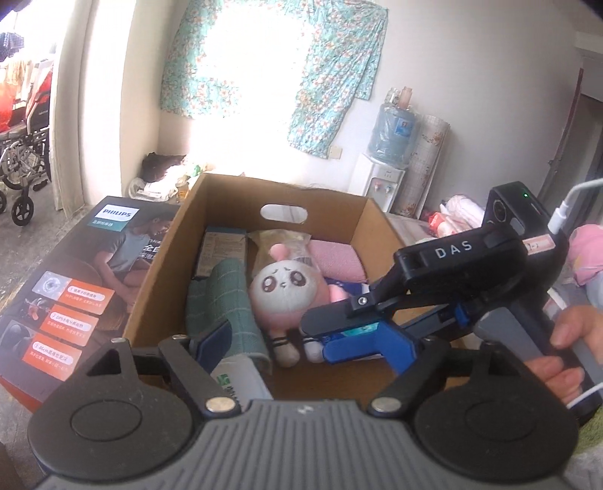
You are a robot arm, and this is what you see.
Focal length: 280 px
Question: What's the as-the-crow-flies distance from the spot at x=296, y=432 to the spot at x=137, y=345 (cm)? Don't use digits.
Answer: fifteen centimetres

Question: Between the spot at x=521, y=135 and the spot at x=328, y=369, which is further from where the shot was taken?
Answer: the spot at x=521, y=135

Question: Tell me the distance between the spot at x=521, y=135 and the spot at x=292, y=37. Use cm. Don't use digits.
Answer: two hundred one centimetres

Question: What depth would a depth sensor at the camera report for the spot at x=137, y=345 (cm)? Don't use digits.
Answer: fifteen centimetres

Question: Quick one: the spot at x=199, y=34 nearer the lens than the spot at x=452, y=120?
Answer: yep

